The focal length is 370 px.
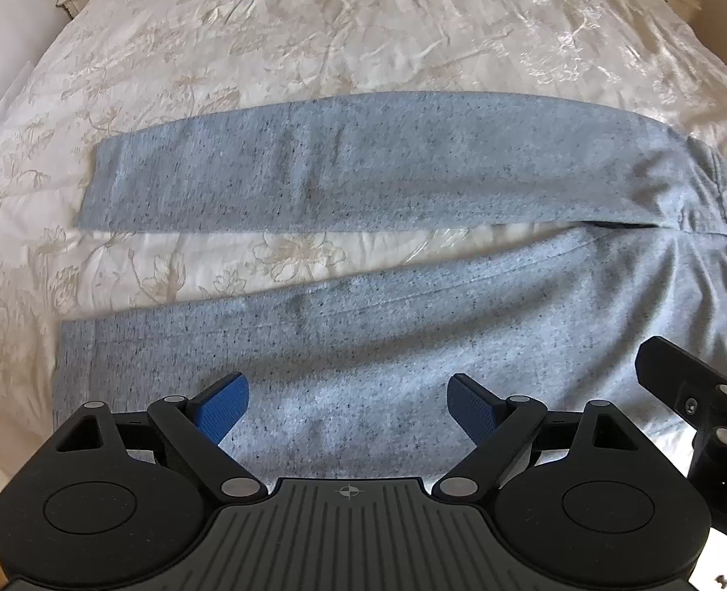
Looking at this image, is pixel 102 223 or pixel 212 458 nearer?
pixel 212 458

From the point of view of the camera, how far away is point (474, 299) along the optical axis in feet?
0.99

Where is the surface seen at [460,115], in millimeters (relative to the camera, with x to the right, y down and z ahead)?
(109, -197, 363)

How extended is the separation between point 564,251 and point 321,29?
0.42 meters

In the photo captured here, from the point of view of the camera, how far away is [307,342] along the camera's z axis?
0.29 m

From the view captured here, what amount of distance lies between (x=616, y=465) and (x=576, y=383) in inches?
10.28

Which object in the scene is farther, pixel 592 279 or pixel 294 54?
pixel 294 54

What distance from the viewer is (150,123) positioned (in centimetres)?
37.3

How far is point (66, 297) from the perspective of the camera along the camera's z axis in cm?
30.5

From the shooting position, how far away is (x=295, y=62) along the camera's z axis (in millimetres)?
394

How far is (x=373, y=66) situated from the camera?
0.39 meters

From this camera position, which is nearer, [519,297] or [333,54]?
[519,297]

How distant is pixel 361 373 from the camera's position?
11.17 inches

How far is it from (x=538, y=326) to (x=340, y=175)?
0.23 meters

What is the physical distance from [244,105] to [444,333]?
0.33 m

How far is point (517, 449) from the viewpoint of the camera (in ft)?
0.23

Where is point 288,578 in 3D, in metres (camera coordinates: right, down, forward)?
(-0.010, 0.041, 0.040)

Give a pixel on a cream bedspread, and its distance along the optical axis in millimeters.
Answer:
(352,27), 415 millimeters
